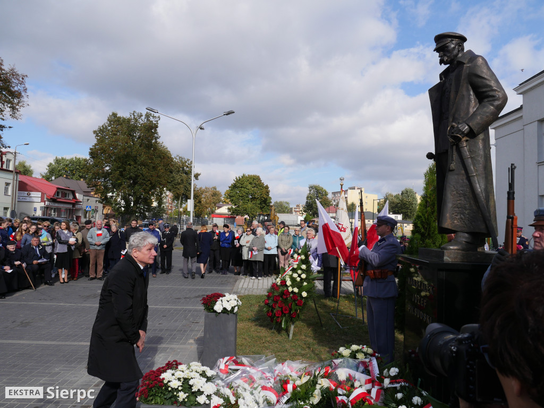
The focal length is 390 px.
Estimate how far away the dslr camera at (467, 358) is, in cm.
101.9
